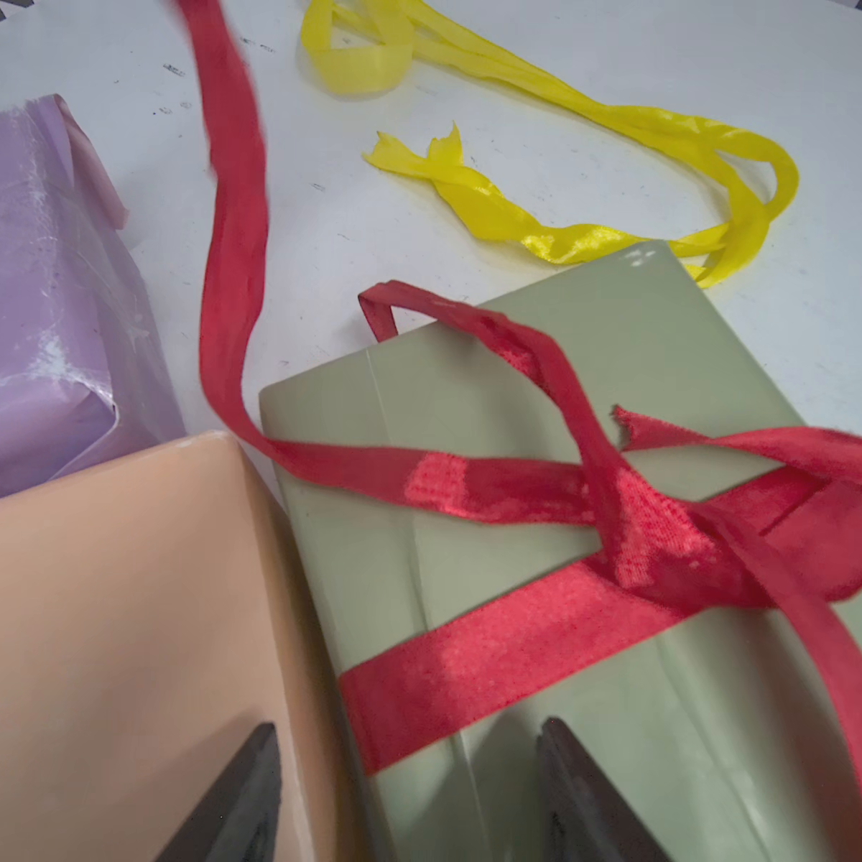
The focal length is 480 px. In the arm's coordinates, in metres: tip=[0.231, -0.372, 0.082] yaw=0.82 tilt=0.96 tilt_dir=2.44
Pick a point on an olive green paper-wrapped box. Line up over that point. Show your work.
Olive green paper-wrapped box: at (474, 372)
Going straight down, the gripper lands at: (373, 724)
Offset right in the image ≈ 0.027 m
Offset up in the image ≈ 0.079 m
Image right, in the arm's axes = (cos(yaw), sin(yaw)) = (cos(0.82), sin(0.82)) = (0.682, 0.731)
Image up, in the arm's axes = (-sin(yaw), cos(yaw)) = (-0.731, 0.682)
Move = offset right × image right + offset up × image up = 0.027 × (0.682, 0.731) + 0.079 × (-0.731, 0.682) = (-0.039, 0.074) m
Goal = tip + move = (0.231, -0.372) + (-0.039, 0.074) = (0.192, -0.298) m
Distance to move = √((-0.039)² + 0.074²) = 0.084 m
Lined up already (within 0.02 m)? 0.084 ≥ 0.02, so no
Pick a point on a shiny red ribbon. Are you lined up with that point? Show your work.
Shiny red ribbon: at (480, 654)
Going straight down, the gripper lands at: (373, 724)
Offset right in the image ≈ 0.022 m
Offset up in the image ≈ 0.012 m
Image right, in the arm's axes = (cos(yaw), sin(yaw)) = (cos(0.82), sin(0.82)) = (0.682, 0.731)
Image up, in the arm's axes = (-sin(yaw), cos(yaw)) = (-0.731, 0.682)
Move = offset right × image right + offset up × image up = 0.022 × (0.682, 0.731) + 0.012 × (-0.731, 0.682) = (0.006, 0.024) m
Goal = tip + move = (0.231, -0.372) + (0.006, 0.024) = (0.237, -0.348) m
Distance to move = √(0.006² + 0.024²) = 0.025 m
Lined up (within 0.02 m)? 0.025 ≥ 0.02, so no
